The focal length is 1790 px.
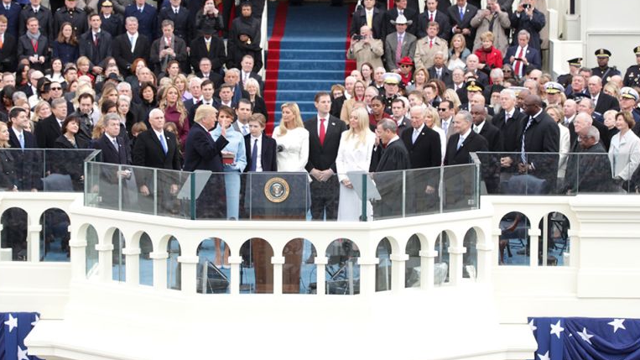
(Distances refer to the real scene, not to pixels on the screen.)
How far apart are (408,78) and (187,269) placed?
28.9 feet

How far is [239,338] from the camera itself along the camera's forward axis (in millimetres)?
15330

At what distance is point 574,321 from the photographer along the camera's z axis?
17062 mm

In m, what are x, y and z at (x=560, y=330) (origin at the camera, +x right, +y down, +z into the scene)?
(2.29, 1.43, 17.09)

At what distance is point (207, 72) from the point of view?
2343cm

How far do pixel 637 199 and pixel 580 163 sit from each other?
0.63 m

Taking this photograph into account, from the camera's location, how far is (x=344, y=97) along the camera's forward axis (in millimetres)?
21083

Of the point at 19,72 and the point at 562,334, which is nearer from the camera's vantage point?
the point at 562,334

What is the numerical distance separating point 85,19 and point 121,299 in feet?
32.3

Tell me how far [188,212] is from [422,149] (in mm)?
3156

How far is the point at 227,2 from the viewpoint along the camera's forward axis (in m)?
26.7

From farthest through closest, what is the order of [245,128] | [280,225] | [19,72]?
[19,72] > [245,128] > [280,225]

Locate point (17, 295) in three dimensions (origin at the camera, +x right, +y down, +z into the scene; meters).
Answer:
(-2.90, 1.11, 17.09)

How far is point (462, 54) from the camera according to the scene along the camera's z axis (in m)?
24.1

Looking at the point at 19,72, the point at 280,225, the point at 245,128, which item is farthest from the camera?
the point at 19,72

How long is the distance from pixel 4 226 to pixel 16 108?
158 cm

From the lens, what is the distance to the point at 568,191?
55.8ft

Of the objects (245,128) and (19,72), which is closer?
(245,128)

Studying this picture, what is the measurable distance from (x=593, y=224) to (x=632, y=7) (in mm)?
10261

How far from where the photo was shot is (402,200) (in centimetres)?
1557

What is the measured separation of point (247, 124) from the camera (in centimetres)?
1827

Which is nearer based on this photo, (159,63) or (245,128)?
(245,128)

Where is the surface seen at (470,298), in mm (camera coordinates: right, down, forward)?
(1363, 1068, 16184)
